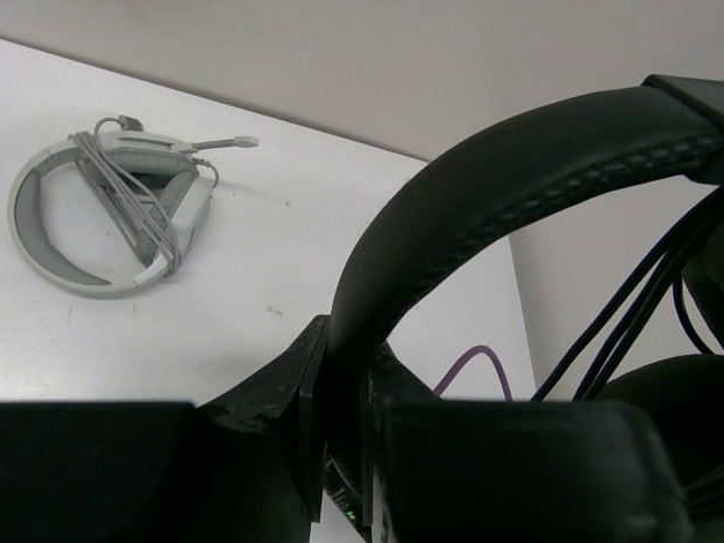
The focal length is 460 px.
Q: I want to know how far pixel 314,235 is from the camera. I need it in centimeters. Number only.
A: 69.9
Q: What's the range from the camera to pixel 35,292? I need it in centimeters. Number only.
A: 47.7
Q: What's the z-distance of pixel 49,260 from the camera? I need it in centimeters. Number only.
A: 46.0
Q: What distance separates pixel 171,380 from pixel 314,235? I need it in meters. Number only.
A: 0.292
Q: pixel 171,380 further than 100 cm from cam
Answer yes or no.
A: no
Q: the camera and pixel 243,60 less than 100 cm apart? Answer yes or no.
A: yes
